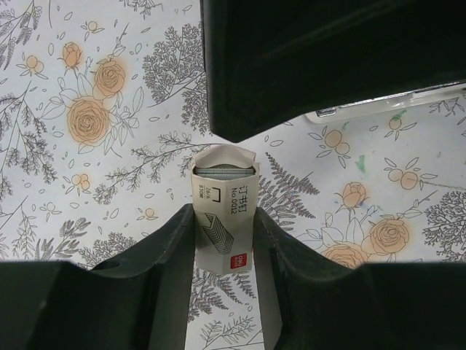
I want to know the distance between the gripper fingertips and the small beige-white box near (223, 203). Distance is 2.8 cm.
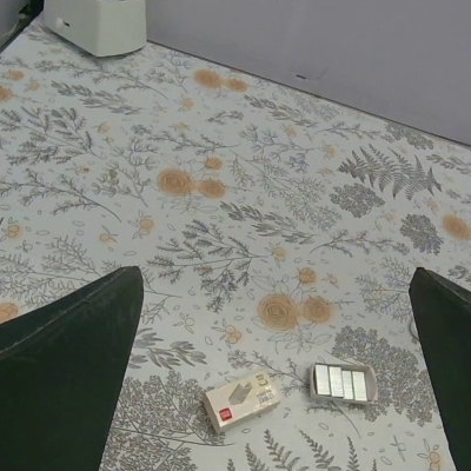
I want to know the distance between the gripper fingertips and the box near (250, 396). Distance is 24.9 cm.
